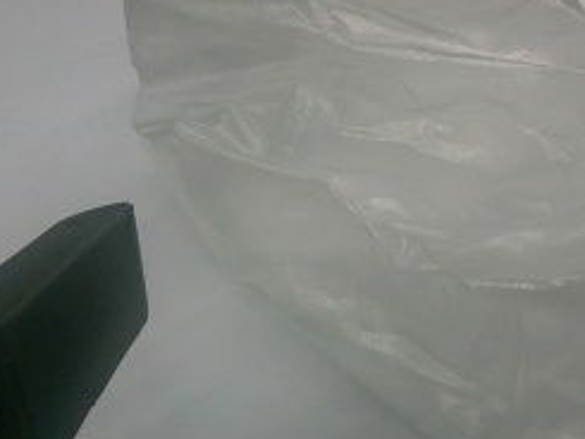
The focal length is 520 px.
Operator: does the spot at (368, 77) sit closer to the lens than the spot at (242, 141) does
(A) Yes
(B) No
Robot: A
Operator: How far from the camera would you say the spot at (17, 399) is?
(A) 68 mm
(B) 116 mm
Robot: A
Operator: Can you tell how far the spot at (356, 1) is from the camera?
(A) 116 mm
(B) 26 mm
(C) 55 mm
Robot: A
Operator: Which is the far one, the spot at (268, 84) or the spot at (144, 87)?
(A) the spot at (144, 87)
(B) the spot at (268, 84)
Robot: A
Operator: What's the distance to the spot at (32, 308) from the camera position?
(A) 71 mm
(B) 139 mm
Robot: A
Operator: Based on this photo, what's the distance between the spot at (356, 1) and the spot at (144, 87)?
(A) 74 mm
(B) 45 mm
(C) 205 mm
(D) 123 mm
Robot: A
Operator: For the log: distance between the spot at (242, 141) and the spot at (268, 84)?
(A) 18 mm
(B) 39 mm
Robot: A
